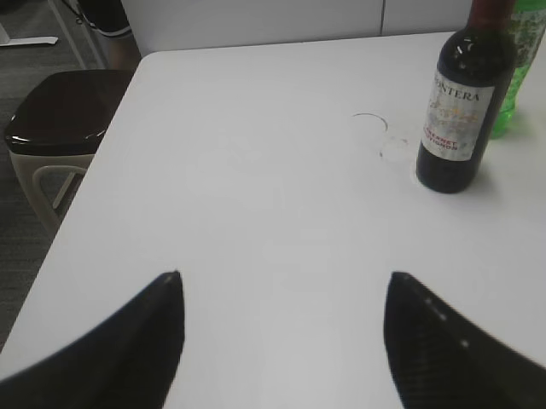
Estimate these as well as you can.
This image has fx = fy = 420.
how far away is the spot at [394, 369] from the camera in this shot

11.1 centimeters

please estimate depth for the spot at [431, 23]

65.4 centimeters

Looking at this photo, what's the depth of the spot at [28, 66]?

216.1 centimeters

